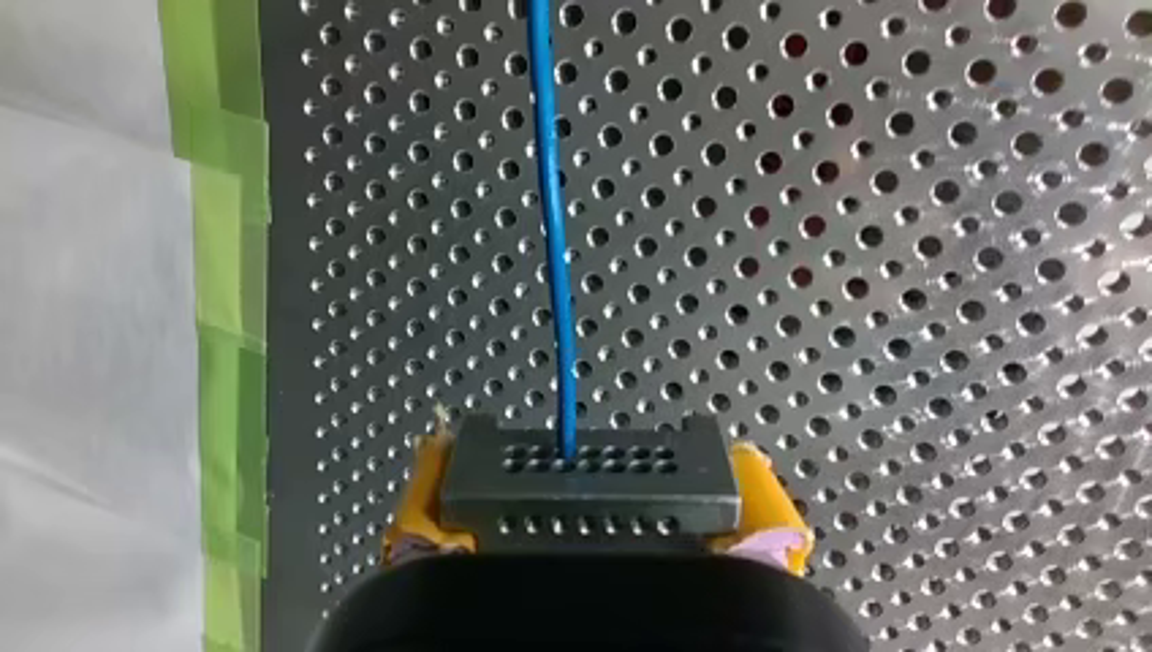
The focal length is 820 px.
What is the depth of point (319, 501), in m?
0.432
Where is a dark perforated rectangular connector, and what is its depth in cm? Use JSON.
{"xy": [642, 495], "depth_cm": 11.1}
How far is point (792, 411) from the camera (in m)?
0.331
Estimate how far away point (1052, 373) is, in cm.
29.5
